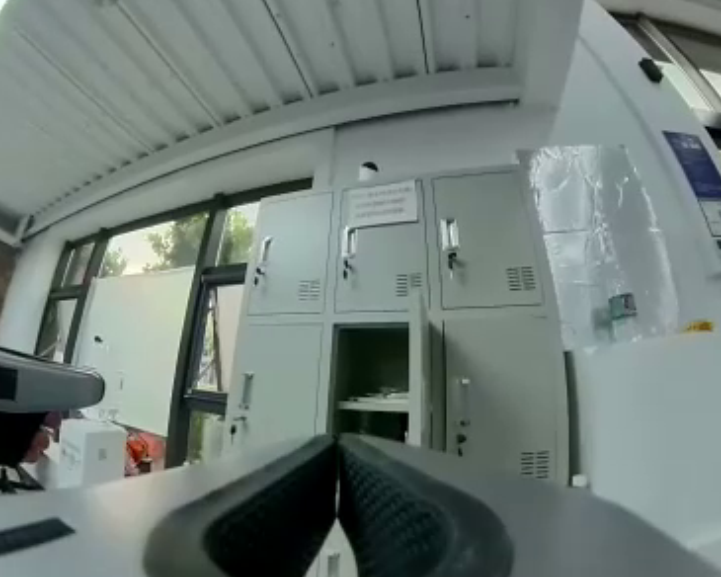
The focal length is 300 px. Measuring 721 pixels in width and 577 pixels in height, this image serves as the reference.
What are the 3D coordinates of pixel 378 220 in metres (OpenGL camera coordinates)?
(0.054, 0.203, -0.877)

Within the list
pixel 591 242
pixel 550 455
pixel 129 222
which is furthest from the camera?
pixel 129 222

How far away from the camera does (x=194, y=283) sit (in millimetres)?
1777

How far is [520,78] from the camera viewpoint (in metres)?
1.355

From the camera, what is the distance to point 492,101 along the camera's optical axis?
1.496 meters

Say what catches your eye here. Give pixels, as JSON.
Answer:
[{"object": "open door", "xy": [431, 384]}]

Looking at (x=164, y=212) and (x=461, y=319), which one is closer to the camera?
(x=461, y=319)

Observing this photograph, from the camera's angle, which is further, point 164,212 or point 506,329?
point 164,212

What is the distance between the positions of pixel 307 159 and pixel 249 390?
58.65 inches

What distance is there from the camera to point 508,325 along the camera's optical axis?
0.688m

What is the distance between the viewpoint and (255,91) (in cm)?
158.5

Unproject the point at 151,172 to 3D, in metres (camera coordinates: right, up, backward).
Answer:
(-1.606, 0.893, -1.903)

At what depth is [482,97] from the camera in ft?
4.770

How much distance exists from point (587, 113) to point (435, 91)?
0.893 metres

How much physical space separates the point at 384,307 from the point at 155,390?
1.819 meters

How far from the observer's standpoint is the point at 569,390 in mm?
628

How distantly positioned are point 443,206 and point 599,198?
50.3 cm

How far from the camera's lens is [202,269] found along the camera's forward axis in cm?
182.0
